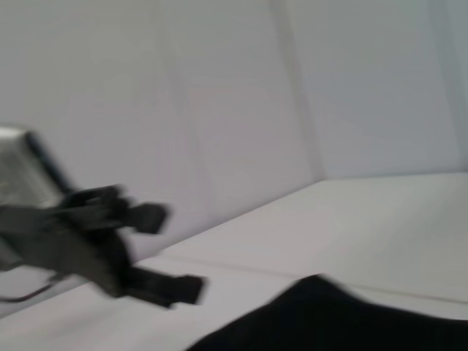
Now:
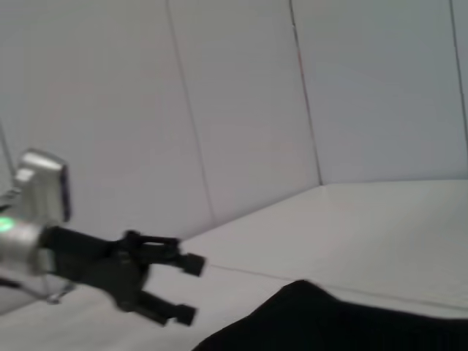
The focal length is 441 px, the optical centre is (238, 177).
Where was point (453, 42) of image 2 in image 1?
out of view
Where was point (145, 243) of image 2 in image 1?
moved
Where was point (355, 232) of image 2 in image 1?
[357, 227]
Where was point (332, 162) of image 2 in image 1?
[331, 157]
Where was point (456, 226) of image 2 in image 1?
out of view
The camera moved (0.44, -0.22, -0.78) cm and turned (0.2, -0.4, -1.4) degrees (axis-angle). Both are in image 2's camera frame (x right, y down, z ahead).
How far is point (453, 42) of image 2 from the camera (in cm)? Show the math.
Match in image 1: out of view, so can't triangulate
Estimated depth ≈ 91.4 cm
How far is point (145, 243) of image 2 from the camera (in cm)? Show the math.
Match in image 1: it moved, so can't triangulate
Estimated depth ≈ 44.2 cm
